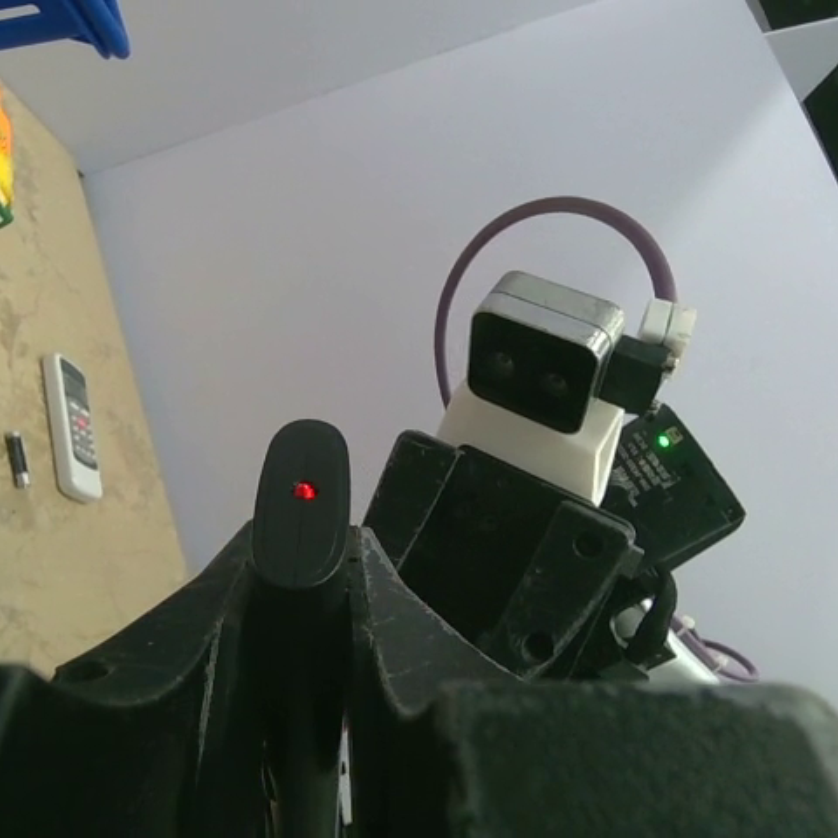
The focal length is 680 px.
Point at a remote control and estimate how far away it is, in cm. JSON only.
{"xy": [65, 383], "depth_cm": 59.9}
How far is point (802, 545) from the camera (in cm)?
78.9
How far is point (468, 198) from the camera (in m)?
0.895
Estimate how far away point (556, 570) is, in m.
0.196
